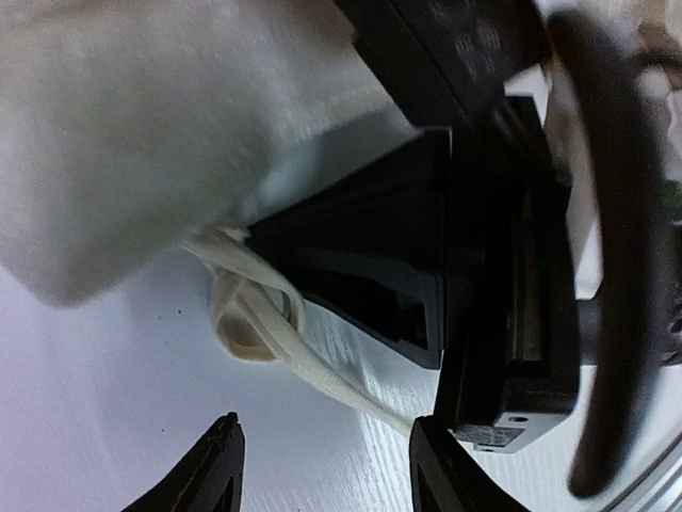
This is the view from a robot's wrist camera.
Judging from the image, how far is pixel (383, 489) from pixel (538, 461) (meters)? About 0.082m.
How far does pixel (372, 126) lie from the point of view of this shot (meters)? About 0.158m.
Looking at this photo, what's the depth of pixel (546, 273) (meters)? About 0.061m.
